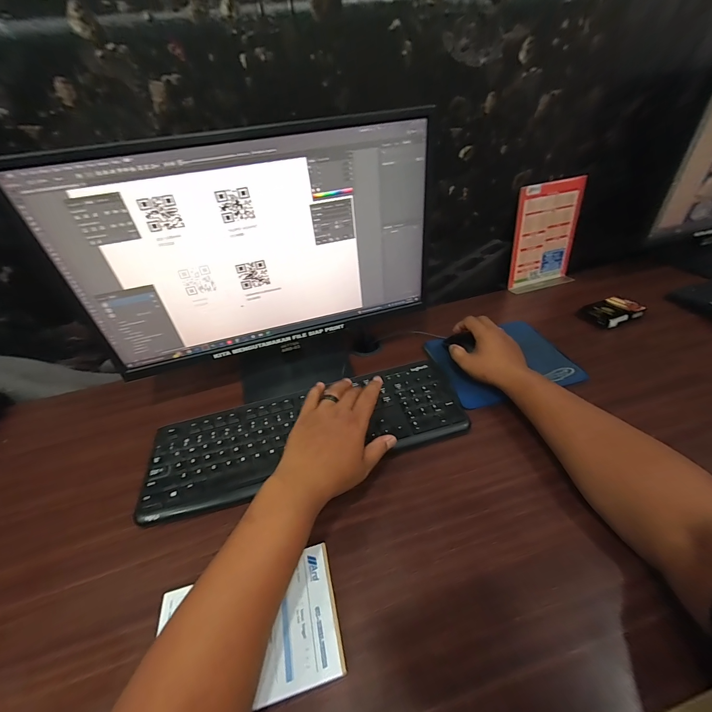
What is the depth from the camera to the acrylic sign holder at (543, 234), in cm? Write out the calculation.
Edge pixels: (552, 181), (534, 291)
True size parallel to the image plane ≈ 23.5 cm
Size in the image = √((552 − 534)² + (291 − 181)²) = 111 px
Focal length ≈ 320 px
Distance = focal length × true size ÷ size in the image = 320 × 23.5 ÷ 111 = 67.7 cm
